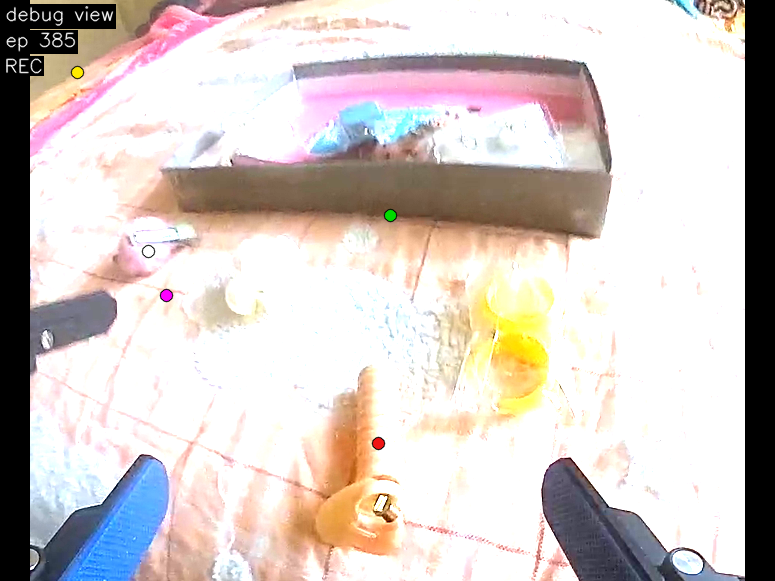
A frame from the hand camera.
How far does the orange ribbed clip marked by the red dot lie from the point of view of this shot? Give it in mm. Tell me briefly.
Approximately 166 millimetres.
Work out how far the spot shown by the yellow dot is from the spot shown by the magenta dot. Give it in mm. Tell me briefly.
approx 1555 millimetres
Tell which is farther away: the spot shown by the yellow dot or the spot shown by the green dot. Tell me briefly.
That would be the spot shown by the yellow dot.
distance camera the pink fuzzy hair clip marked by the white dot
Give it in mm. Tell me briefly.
The pink fuzzy hair clip marked by the white dot sits about 264 millimetres away.
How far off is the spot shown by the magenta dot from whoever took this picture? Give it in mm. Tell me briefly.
Roughly 259 millimetres.
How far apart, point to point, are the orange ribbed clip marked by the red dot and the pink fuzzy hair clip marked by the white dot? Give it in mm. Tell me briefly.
Straight line: 196 millimetres.
